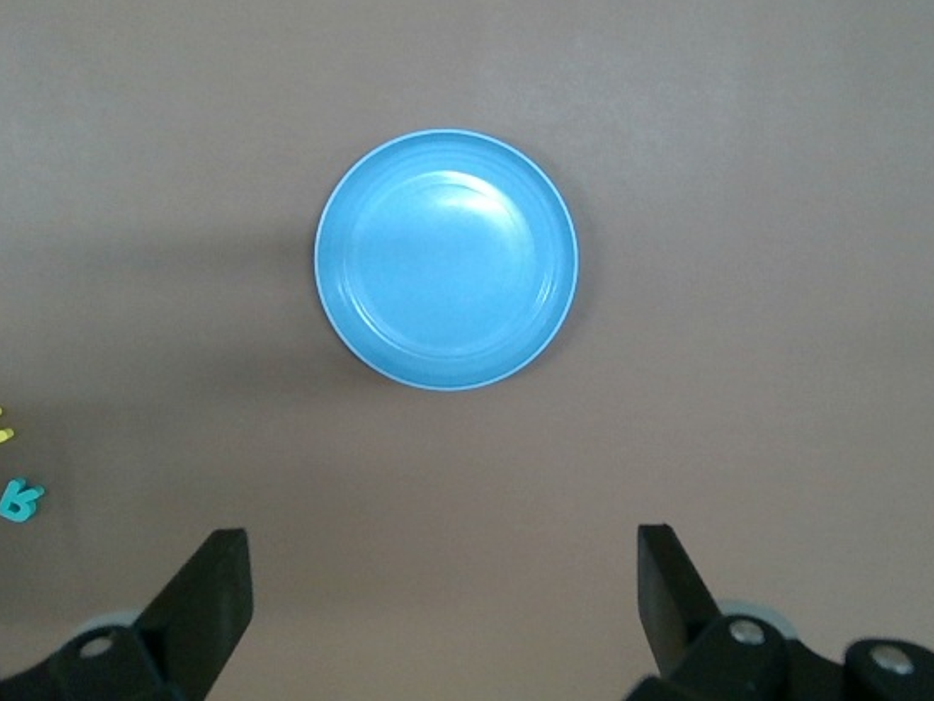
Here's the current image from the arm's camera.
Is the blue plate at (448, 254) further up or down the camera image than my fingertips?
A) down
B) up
B)
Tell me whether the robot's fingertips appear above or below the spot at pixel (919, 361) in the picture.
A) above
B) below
B)
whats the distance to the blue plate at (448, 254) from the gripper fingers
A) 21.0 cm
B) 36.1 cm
B)
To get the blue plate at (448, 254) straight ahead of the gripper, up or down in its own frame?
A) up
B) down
A)
